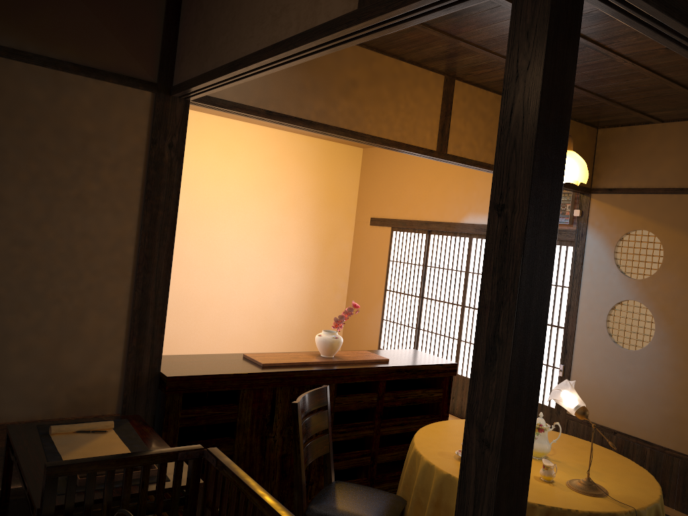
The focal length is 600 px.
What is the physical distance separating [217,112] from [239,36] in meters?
4.47

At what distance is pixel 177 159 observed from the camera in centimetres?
319

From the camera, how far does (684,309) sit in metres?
4.66

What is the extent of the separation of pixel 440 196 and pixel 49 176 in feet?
15.9

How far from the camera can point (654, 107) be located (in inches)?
178

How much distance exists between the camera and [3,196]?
9.00ft

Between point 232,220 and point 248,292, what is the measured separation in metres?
0.93

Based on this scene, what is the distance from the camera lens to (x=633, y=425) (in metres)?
4.90

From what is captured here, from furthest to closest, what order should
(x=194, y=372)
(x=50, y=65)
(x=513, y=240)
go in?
1. (x=194, y=372)
2. (x=50, y=65)
3. (x=513, y=240)

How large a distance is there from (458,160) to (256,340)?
4130mm

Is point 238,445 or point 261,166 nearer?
point 238,445

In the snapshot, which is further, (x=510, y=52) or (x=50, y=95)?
(x=50, y=95)

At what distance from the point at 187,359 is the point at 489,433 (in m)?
2.63

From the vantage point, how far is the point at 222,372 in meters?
3.35

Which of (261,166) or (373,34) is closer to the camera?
(373,34)

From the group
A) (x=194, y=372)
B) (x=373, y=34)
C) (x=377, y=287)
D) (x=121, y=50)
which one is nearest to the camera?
(x=373, y=34)

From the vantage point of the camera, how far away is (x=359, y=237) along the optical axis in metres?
8.19

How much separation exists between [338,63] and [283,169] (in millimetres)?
3920

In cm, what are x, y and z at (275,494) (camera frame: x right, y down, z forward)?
(-41, 153, 359)

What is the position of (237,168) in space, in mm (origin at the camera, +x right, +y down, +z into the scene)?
(-1291, -870, 7221)

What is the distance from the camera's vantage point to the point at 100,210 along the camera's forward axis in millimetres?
2992

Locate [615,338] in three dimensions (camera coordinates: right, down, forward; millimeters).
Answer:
(2723, 984, 5968)

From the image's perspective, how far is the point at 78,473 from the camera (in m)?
2.03
